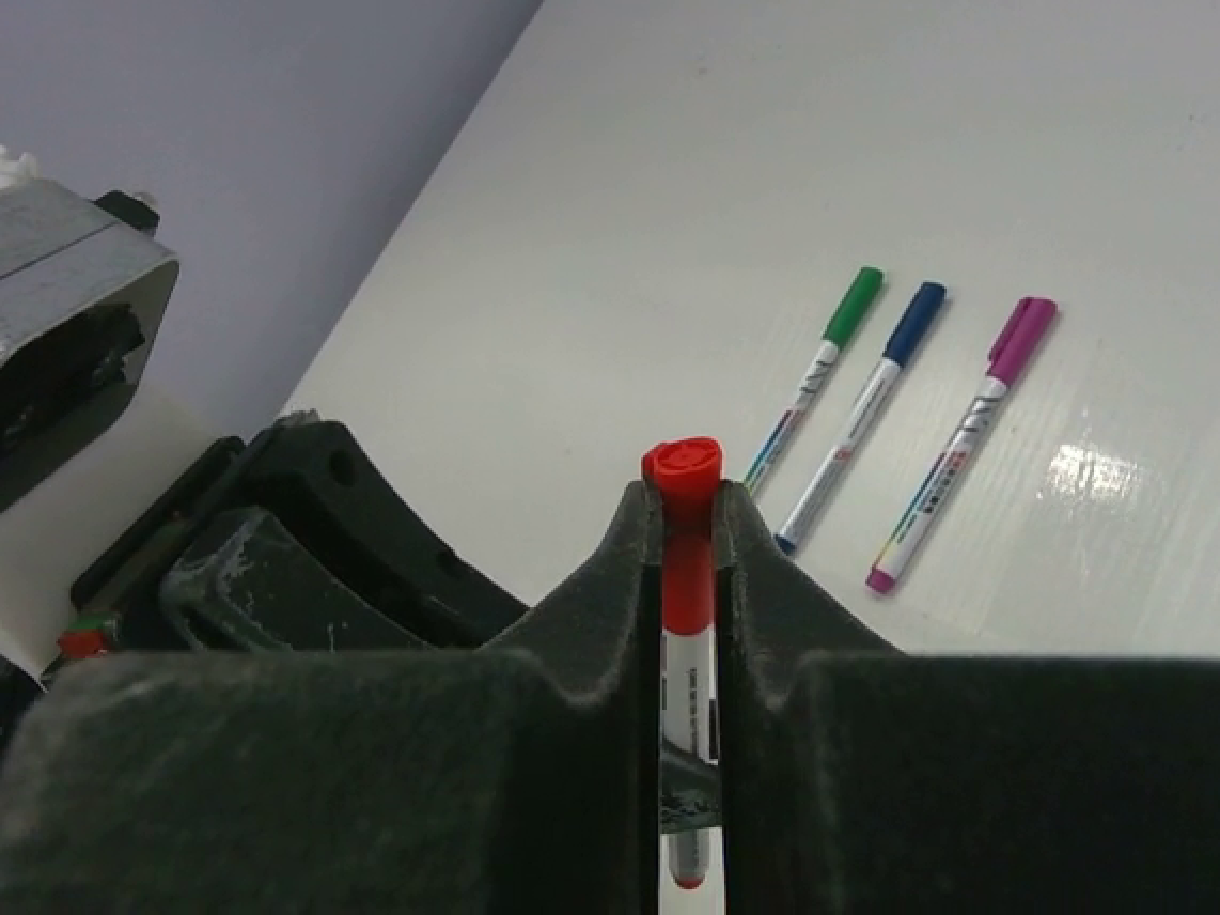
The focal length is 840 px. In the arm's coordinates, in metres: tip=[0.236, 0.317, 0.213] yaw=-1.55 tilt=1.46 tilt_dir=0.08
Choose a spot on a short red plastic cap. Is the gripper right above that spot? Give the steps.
Short red plastic cap: at (684, 467)
Spot straight below the gripper: (691, 502)
Gap right in the picture ≈ 0.006 m
Gap up in the picture ≈ 0.000 m
Picture right, in the arm's axes = (cos(yaw), sin(yaw)) = (cos(-1.55), sin(-1.55)) = (0.021, -1.000)
Picture up, in the arm's axes = (-sin(yaw), cos(yaw)) = (1.000, 0.021)
Move = gap right × picture right + gap up × picture up = 0.006 × (0.021, -1.000) + 0.000 × (1.000, 0.021) = (0.000, -0.006) m
Target = tip + move = (0.236, 0.317) + (0.000, -0.006) = (0.236, 0.311) m
Distance to move = √(0.000² + (-0.006)²) = 0.006 m
Lined up (within 0.02 m)? 0.006 < 0.02, so yes
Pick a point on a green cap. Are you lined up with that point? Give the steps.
Green cap: at (855, 304)
Spot straight below the gripper: (691, 502)
Gap right in the picture ≈ -0.021 m, ignoring height (the point only appears right of the landing spot because of the viewpoint)
Gap up in the picture ≈ 0.186 m
Picture right, in the arm's axes = (cos(yaw), sin(yaw)) = (cos(-1.55), sin(-1.55)) = (0.021, -1.000)
Picture up, in the arm's axes = (-sin(yaw), cos(yaw)) = (1.000, 0.021)
Move = gap right × picture right + gap up × picture up = -0.021 × (0.021, -1.000) + 0.186 × (1.000, 0.021) = (0.186, 0.025) m
Target = tip + move = (0.236, 0.317) + (0.186, 0.025) = (0.422, 0.342) m
Distance to move = √(0.186² + 0.025²) = 0.188 m
Lined up (within 0.02 m)? 0.188 ≥ 0.02, so no
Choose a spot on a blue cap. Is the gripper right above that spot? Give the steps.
Blue cap: at (915, 323)
Spot straight below the gripper: (691, 502)
Gap right in the picture ≈ 0.004 m
Gap up in the picture ≈ 0.166 m
Picture right, in the arm's axes = (cos(yaw), sin(yaw)) = (cos(-1.55), sin(-1.55)) = (0.021, -1.000)
Picture up, in the arm's axes = (-sin(yaw), cos(yaw)) = (1.000, 0.021)
Move = gap right × picture right + gap up × picture up = 0.004 × (0.021, -1.000) + 0.166 × (1.000, 0.021) = (0.166, -0.001) m
Target = tip + move = (0.236, 0.317) + (0.166, -0.001) = (0.402, 0.316) m
Distance to move = √(0.166² + (-0.001)²) = 0.166 m
Lined up (within 0.02 m)? 0.166 ≥ 0.02, so no
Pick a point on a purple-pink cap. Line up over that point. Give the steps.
Purple-pink cap: at (1024, 336)
Spot straight below the gripper: (691, 502)
Gap right in the picture ≈ 0.047 m
Gap up in the picture ≈ 0.142 m
Picture right, in the arm's axes = (cos(yaw), sin(yaw)) = (cos(-1.55), sin(-1.55)) = (0.021, -1.000)
Picture up, in the arm's axes = (-sin(yaw), cos(yaw)) = (1.000, 0.021)
Move = gap right × picture right + gap up × picture up = 0.047 × (0.021, -1.000) + 0.142 × (1.000, 0.021) = (0.143, -0.044) m
Target = tip + move = (0.236, 0.317) + (0.143, -0.044) = (0.379, 0.273) m
Distance to move = √(0.143² + (-0.044)²) = 0.150 m
Lined up before moving (within 0.02 m)? 0.150 ≥ 0.02, so no
